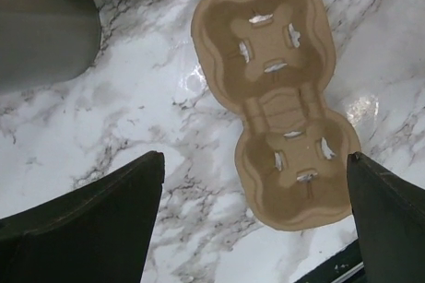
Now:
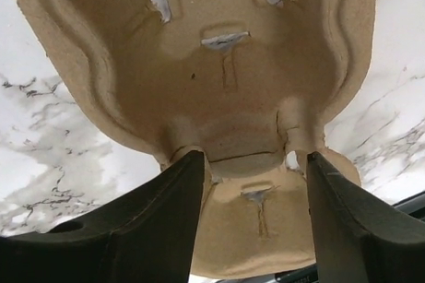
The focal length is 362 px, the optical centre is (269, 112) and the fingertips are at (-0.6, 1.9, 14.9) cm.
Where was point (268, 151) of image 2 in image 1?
[296, 108]
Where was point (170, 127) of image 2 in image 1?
[247, 103]
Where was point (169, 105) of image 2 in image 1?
[247, 94]
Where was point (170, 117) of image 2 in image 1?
[247, 99]
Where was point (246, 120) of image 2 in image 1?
[283, 91]
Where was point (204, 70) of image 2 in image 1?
[264, 80]
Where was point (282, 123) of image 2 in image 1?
[303, 97]
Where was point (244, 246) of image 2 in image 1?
[297, 207]
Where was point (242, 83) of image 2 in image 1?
[281, 78]
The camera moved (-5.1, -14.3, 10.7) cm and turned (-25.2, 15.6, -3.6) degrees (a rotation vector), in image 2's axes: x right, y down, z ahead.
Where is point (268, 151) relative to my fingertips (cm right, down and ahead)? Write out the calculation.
Match in image 1: (296, 108)
Lens distortion: small
With the camera's turn undone = (296, 108) rotated by (25.2, -15.6, 3.6) degrees = (198, -67)
Parallax in y = -67 - 151 = -218 px
Pixels from centre = -67 - 112 = -179 px
Depth = (focal length × move down - pixels from centre × move ahead) / parallax = (362 × (-14.3) - (-179) × 10.7) / (-218) = (-5176.6 - (-1915.3)) / (-218) = -3261.3 / (-218) = 15.0 cm
Right of the camera = (x - centre x) × depth / focal length = (268 - 269) × 15.0 / 362 = 0.0 cm
Down from the camera = (y - centre y) × depth / focal length = (151 - 112) × 15.0 / 362 = 1.6 cm
From the fingertips = (right, down, depth) - fingertips = (0.0, 1.6, 15.0) - (-0.6, 1.9, 14.9) = (0.6, -0.3, 0.1) cm
Between the fingers? yes
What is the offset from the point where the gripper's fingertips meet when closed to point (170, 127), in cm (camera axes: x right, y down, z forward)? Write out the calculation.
Match in image 1: (247, 103)
Lens distortion: small
With the camera's turn undone = (247, 103) rotated by (25.2, -15.6, 3.6) degrees = (139, -82)
Parallax in y = -82 - 127 = -209 px
Pixels from centre = -82 - 112 = -194 px
Depth = (focal length × move down - pixels from centre × move ahead) / parallax = (362 × (-14.3) - (-194) × 10.7) / (-209) = (-5176.6 - (-2075.8)) / (-209) = -3100.8 / (-209) = 14.8 cm
Right of the camera = (x - centre x) × depth / focal length = (170 - 269) × 14.8 / 362 = -4.0 cm
Down from the camera = (y - centre y) × depth / focal length = (127 - 112) × 14.8 / 362 = 0.6 cm
From the fingertips = (right, down, depth) - fingertips = (-4.0, 0.6, 14.8) - (-0.6, 1.9, 14.9) = (-3.4, -1.3, -0.1) cm
Between the fingers? maybe
